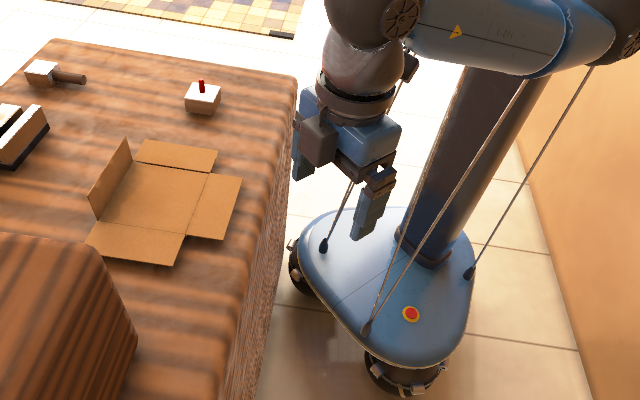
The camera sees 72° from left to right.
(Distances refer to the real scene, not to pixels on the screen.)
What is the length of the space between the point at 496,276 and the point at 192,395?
139.3 centimetres

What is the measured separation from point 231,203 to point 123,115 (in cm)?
32.9

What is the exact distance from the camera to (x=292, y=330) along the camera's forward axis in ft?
4.681

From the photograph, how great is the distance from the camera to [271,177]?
0.817 m

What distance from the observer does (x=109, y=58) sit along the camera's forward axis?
99.8 cm

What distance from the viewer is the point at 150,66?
0.995 m

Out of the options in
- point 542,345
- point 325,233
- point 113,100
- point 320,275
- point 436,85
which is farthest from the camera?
point 436,85

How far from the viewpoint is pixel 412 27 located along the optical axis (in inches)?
12.38

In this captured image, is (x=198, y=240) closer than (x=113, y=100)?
Yes

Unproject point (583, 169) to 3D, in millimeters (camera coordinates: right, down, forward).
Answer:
(980, -113, 1625)

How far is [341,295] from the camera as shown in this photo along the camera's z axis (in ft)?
4.022

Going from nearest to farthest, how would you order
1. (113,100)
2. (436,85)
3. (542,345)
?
(113,100)
(542,345)
(436,85)

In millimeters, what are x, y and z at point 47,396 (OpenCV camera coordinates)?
(-225, 162, 361)

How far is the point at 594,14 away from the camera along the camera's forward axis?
426mm

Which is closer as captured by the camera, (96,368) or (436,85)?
(96,368)

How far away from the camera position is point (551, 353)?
1475 mm

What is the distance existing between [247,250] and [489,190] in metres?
1.554

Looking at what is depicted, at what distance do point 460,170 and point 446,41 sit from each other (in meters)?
0.747

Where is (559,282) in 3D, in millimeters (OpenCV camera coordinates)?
(912, 314, 1665)

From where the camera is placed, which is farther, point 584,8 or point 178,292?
point 178,292

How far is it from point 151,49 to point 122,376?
2277mm

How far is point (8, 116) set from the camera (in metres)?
0.756

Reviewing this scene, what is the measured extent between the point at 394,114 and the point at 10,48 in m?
2.032
